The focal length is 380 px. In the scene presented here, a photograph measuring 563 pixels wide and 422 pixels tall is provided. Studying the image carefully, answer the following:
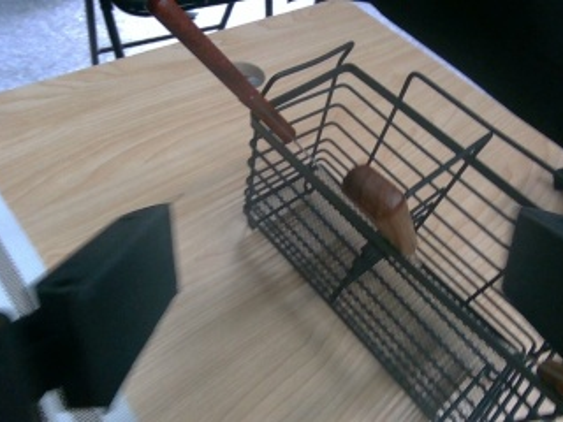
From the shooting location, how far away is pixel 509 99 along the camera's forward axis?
1.192 m

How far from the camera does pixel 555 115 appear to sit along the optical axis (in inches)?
43.07

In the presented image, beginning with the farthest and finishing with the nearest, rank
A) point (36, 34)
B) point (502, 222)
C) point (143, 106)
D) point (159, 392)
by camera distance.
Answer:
1. point (36, 34)
2. point (143, 106)
3. point (502, 222)
4. point (159, 392)

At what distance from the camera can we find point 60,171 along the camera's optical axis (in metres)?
0.321

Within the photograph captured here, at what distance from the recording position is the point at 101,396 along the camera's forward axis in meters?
0.065

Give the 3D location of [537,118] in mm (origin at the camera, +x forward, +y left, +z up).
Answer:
(1142, -803, 290)

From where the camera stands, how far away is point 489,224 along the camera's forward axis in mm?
349

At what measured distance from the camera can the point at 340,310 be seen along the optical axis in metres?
0.278

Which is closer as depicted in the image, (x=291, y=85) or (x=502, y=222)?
(x=502, y=222)

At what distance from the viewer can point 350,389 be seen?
9.78 inches

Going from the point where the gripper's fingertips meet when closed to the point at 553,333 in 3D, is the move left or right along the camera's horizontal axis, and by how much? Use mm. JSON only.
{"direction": "right", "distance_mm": 40}

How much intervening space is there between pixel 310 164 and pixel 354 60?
0.744ft

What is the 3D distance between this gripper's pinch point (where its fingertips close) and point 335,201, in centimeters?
7.2

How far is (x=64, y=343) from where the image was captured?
0.061 m

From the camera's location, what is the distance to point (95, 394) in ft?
0.212

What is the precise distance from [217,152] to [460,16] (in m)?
1.219

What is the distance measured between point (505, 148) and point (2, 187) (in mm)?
484

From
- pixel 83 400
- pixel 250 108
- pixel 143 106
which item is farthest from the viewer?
pixel 143 106

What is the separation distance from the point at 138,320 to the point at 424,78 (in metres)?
0.189

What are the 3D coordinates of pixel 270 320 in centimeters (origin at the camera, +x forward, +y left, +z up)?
(26.9, 0.7, -7.7)

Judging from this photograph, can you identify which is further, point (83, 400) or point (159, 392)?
point (159, 392)

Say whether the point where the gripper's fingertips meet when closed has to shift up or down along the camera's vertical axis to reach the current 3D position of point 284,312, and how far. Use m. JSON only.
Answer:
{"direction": "down", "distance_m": 0.065}

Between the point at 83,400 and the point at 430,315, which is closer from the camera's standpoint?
the point at 83,400

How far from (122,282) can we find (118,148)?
0.302 metres

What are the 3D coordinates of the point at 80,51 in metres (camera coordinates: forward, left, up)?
(1.359, 0.694, 0.551)

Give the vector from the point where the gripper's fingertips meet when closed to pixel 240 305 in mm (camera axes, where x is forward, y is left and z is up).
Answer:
(160, 45, -59)

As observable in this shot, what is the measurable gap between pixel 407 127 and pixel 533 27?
967 mm
